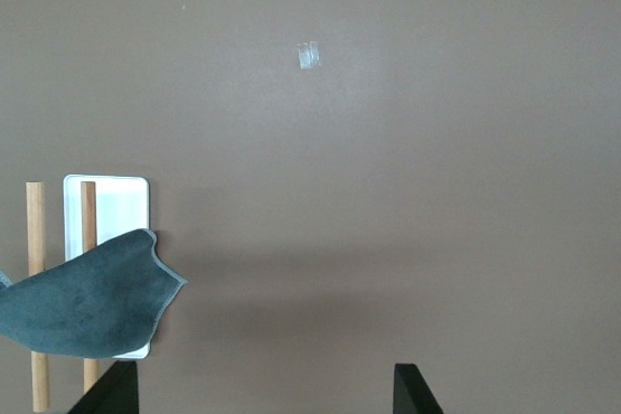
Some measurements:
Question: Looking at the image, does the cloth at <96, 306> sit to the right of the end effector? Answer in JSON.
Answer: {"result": false}

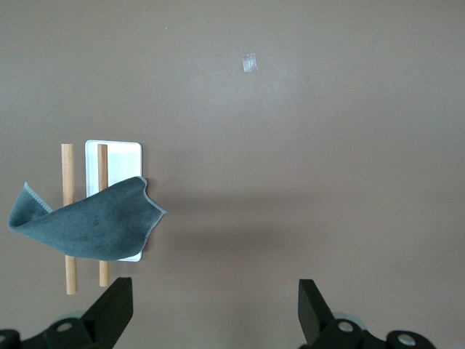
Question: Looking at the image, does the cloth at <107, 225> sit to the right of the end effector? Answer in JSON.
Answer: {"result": false}

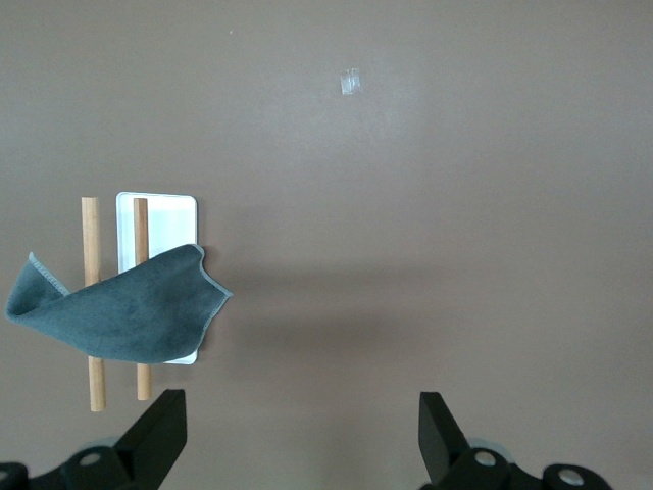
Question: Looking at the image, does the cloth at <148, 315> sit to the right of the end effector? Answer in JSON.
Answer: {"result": false}

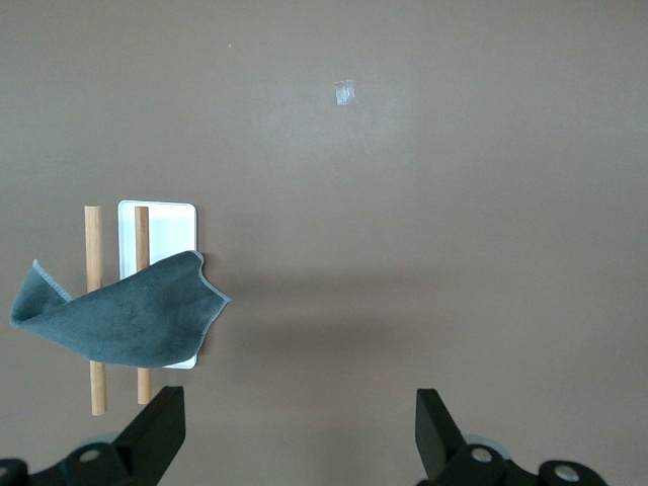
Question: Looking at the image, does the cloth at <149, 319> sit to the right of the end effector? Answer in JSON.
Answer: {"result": false}

